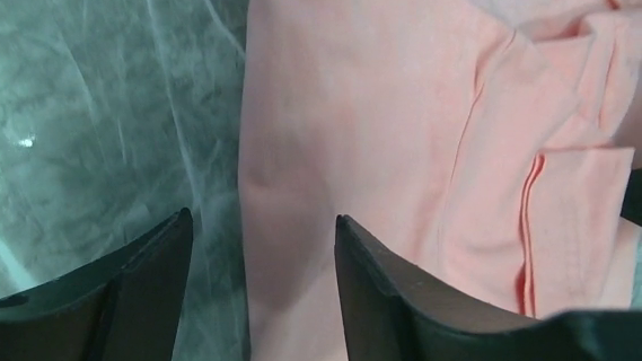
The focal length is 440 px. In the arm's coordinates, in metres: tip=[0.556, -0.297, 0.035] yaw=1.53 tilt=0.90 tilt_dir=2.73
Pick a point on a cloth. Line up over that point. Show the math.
Cloth: at (442, 63)
Going straight down, the gripper lands at: (247, 217)
Offset right in the image: about 0.087 m
Offset up in the image: about 0.063 m
Image right, in the arm's axes = (cos(yaw), sin(yaw)) = (cos(1.53), sin(1.53)) = (0.041, 0.999)
Image up, in the arm's axes = (-sin(yaw), cos(yaw)) = (-0.999, 0.041)
Move = offset right * image right + offset up * image up = 0.087 * (0.041, 0.999) + 0.063 * (-0.999, 0.041) = (-0.059, 0.089) m
Target = tip + move = (0.556, -0.297) + (-0.059, 0.089) = (0.497, -0.208) m
Length of the move = sqrt((-0.059)^2 + 0.089^2) = 0.107 m
Lined up before the move (within 0.02 m)? 0.107 >= 0.02, so no
